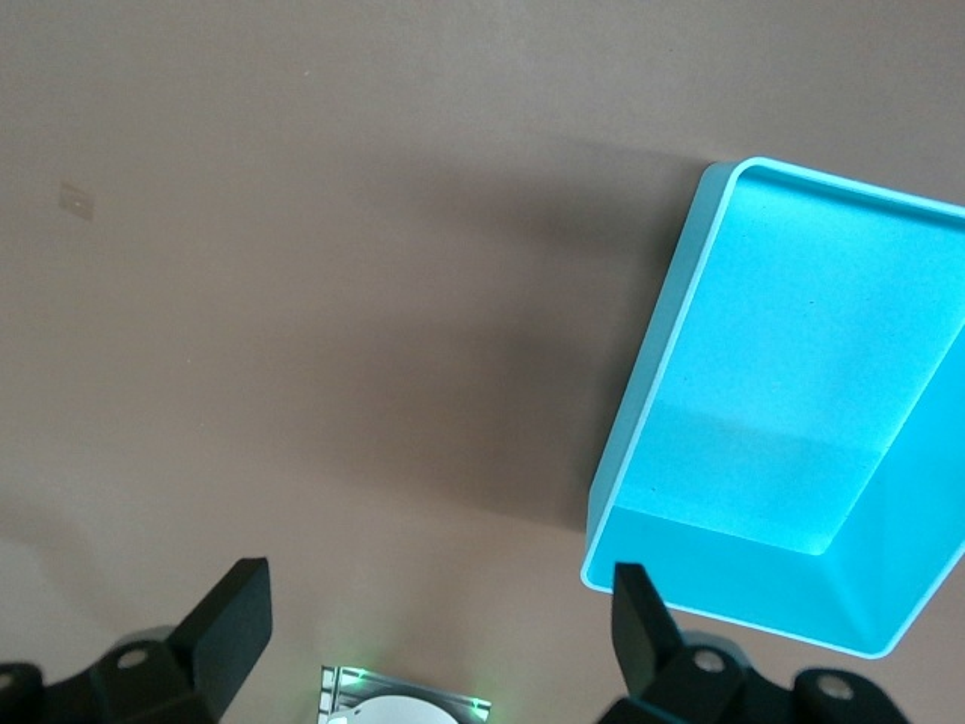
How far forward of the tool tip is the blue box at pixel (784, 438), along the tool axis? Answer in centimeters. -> 31.7
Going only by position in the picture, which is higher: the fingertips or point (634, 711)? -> the fingertips
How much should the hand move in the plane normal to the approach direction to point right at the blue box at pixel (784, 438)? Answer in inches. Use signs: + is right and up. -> [10.4, -1.5]
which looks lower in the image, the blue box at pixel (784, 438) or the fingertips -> the fingertips
